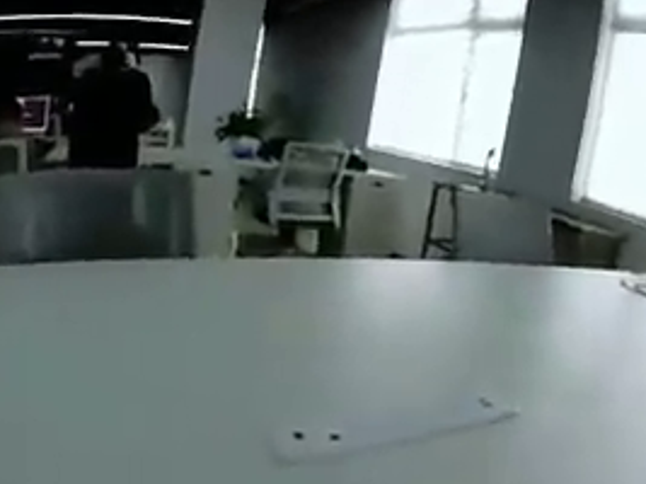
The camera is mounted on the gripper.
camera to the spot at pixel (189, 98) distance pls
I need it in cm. It's roughly 552.9 cm from the lens.
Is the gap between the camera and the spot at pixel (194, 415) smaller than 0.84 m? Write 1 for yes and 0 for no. 1
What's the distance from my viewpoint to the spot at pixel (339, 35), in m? It's roughly 5.226 m from the lens.
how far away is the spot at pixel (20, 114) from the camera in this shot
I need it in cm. Depth: 230.3 cm.
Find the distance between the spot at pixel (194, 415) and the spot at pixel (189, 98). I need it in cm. That's roughly 556.5 cm.
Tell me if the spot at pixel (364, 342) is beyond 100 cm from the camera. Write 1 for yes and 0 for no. 0
